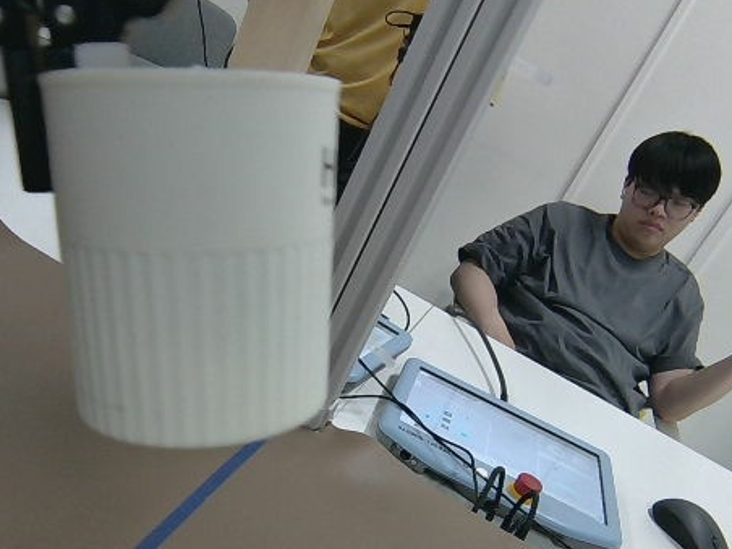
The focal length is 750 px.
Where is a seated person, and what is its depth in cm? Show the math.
Position in the image: (608, 302)
Opposite edges: (572, 205), (694, 413)
Size in pixels = √((694 − 572)² + (413 − 205)²) = 241 px
True size ≈ 54.8 cm
Depth = focal length × true size / size in pixels = 750 × 54.8 / 241 = 170.5 cm
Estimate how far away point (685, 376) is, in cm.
165.4
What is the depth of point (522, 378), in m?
1.184
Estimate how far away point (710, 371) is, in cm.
158.8
